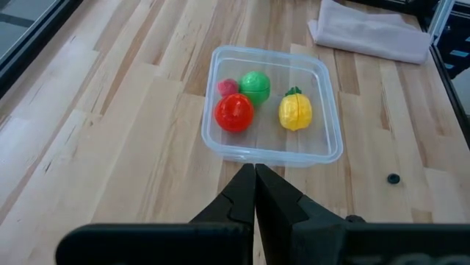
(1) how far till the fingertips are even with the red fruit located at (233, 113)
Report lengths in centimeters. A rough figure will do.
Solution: Approximately 22cm.
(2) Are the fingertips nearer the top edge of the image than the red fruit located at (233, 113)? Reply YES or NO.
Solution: NO.
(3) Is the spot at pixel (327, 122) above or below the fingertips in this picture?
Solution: Above.
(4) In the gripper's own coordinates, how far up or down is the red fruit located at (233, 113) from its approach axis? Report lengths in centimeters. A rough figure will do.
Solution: Down: 3cm.
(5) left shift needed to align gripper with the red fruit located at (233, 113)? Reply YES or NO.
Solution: YES.
